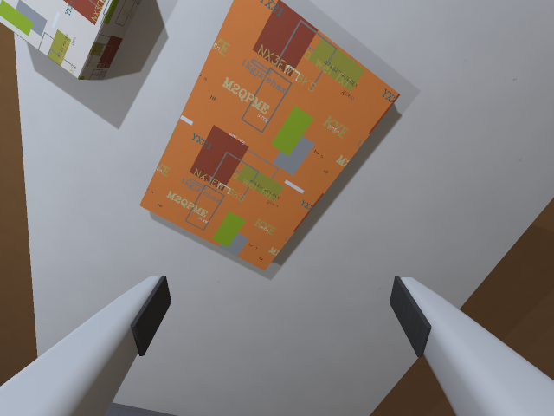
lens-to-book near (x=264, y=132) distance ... 256mm
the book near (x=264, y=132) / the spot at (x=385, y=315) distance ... 301mm
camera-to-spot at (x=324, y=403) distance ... 463mm
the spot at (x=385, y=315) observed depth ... 373mm
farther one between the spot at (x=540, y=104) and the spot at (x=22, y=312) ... the spot at (x=22, y=312)
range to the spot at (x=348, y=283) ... 351mm
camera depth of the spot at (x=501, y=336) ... 1266mm
